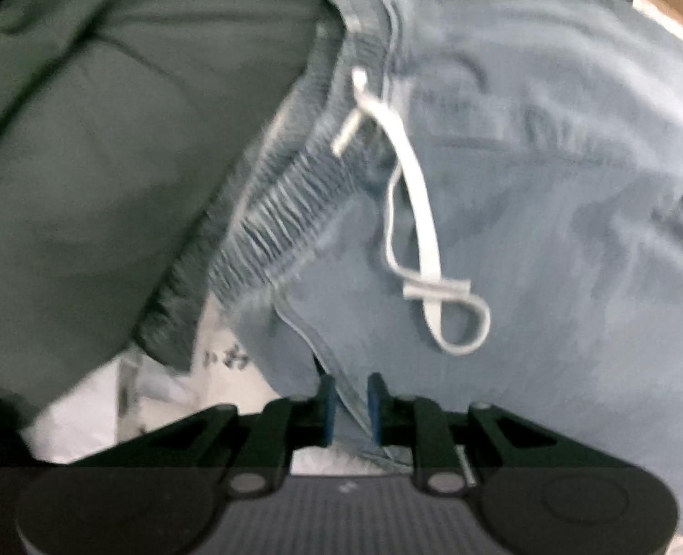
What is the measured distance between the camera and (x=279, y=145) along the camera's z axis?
0.790ft

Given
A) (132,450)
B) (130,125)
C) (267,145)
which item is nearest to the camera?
(132,450)

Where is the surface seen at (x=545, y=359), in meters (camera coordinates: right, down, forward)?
(0.131, 0.052, 0.182)

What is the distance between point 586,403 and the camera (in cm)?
16.7

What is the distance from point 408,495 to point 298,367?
0.556 feet

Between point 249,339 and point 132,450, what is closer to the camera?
point 132,450

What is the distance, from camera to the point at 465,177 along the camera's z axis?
8.47 inches

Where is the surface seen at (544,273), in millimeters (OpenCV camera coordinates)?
(133, -4, 190)

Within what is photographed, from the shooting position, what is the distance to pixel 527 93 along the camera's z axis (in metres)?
0.206

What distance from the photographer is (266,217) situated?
22.5cm

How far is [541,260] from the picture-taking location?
19.2cm

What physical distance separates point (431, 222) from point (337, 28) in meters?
0.207

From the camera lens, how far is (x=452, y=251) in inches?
8.36

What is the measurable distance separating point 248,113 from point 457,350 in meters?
0.263

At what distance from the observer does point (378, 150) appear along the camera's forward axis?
0.226 meters

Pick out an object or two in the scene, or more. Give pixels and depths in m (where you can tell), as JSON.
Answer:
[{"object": "dark green garment", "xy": [99, 186], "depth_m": 0.193}, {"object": "white drawstring", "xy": [418, 219]}, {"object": "gathered elastic waistband", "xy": [282, 219], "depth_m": 0.227}]

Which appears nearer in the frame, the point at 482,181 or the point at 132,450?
the point at 132,450

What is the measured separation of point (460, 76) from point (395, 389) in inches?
9.57
